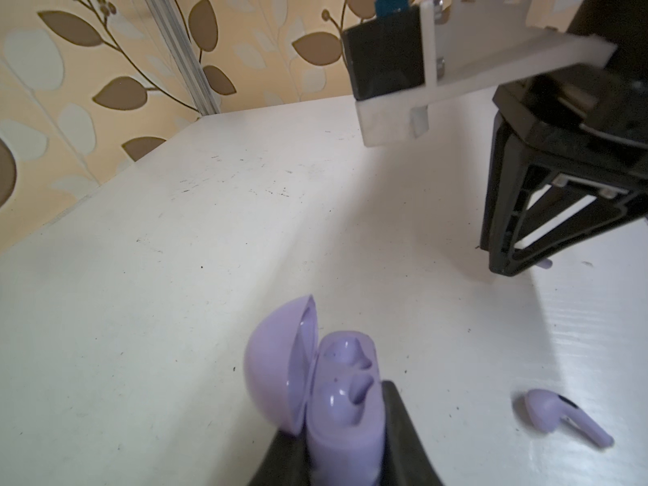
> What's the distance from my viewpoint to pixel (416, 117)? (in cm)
11.4 cm
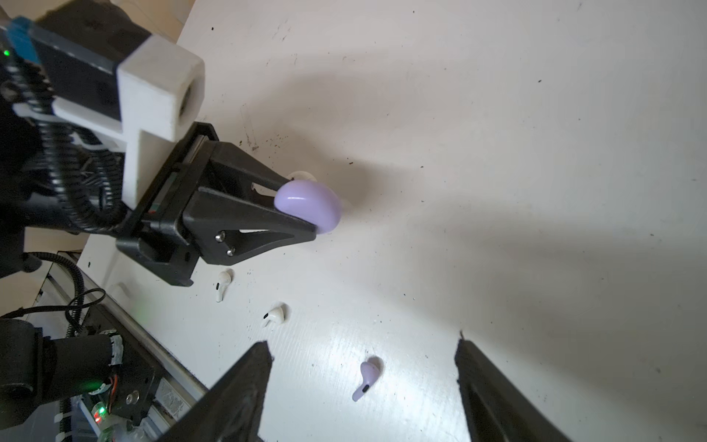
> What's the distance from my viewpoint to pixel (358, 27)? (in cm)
31.4 cm
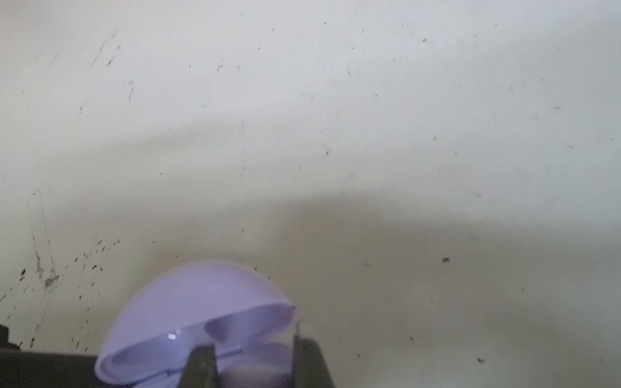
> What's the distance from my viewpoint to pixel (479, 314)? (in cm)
17.8 cm
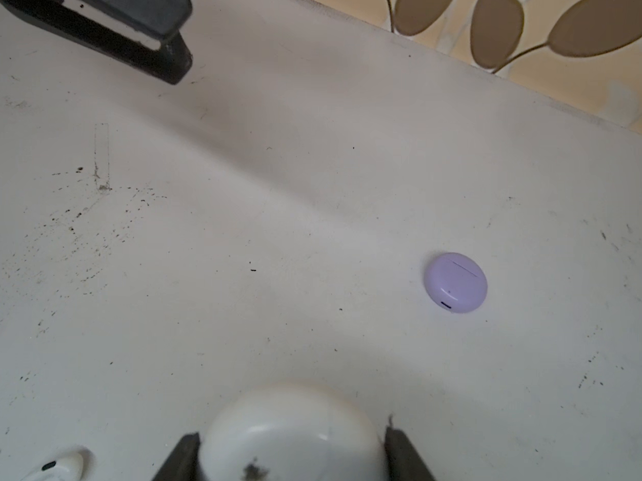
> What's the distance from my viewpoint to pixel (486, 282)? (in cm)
29.6 cm
